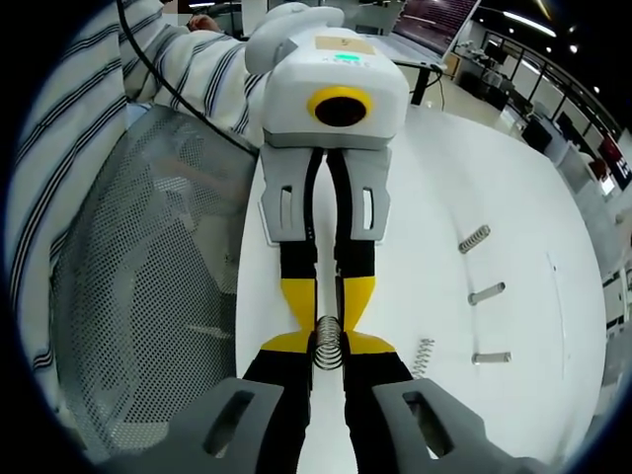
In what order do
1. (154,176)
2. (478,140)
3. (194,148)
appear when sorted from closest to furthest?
(154,176)
(194,148)
(478,140)

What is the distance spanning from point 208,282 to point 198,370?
10.4 centimetres

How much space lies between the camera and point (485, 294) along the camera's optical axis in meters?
0.18

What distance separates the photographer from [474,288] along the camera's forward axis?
8.66 inches

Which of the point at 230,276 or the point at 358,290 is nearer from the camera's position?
the point at 358,290

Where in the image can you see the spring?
[328,341]

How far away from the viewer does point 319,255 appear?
0.776 feet

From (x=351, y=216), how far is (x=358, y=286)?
1.70 inches

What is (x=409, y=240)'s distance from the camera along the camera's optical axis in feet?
0.82

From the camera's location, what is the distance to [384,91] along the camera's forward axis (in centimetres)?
6.7

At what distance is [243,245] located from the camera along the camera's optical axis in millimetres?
239

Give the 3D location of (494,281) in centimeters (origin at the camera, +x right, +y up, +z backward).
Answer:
(24.5, -5.9, -22.4)

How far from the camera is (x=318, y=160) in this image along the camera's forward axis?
0.13 meters

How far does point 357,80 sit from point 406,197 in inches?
9.51

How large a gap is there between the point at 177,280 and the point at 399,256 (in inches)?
9.93

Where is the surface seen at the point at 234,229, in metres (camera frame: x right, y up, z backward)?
(-0.121, 0.015, -0.264)

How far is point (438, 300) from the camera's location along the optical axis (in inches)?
8.42

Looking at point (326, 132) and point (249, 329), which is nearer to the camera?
point (326, 132)
